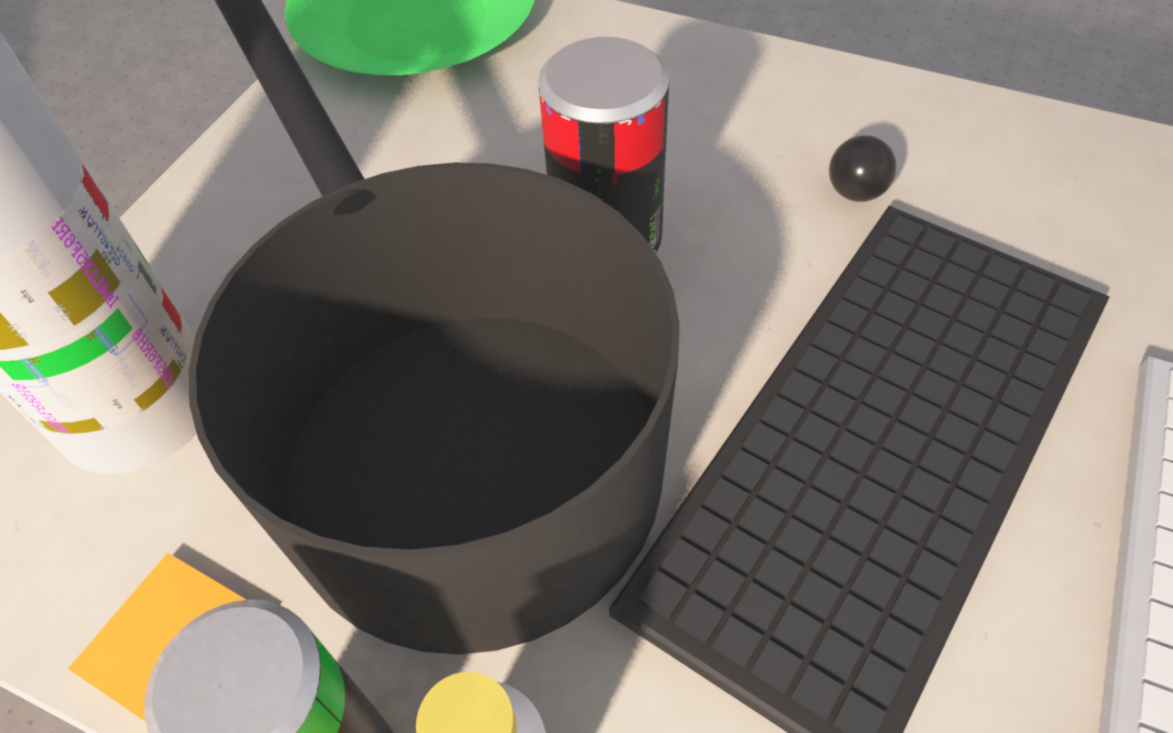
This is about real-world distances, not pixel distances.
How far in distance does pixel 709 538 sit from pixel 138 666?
0.864ft

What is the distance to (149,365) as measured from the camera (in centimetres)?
43.7

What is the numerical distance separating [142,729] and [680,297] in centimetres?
34.4

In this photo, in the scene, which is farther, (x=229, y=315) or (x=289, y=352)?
(x=289, y=352)

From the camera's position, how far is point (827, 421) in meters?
0.461

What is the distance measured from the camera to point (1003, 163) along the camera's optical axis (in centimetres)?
58.3

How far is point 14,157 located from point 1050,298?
49.6 cm

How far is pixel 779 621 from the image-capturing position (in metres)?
0.402

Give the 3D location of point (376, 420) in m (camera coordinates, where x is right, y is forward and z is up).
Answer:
(-0.111, 0.482, -0.028)

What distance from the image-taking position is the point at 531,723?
307 millimetres

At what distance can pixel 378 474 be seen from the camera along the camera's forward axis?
463 mm

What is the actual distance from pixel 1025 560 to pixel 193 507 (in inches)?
15.99

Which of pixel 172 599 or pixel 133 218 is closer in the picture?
pixel 172 599

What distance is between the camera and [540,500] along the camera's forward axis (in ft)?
1.481

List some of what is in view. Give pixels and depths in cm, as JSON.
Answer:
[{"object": "keyboard", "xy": [865, 483], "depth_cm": 43.6}, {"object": "ball", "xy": [862, 169], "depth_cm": 53.7}]

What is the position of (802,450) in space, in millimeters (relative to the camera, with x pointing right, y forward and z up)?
(106, 448, -41)

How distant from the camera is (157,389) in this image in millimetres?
447
